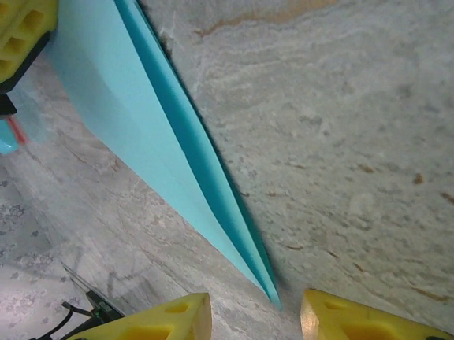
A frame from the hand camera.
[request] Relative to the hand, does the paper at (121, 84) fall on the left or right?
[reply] Left
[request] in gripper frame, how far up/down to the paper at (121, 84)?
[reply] 59 mm up
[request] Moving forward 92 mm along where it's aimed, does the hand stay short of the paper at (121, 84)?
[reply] Nope
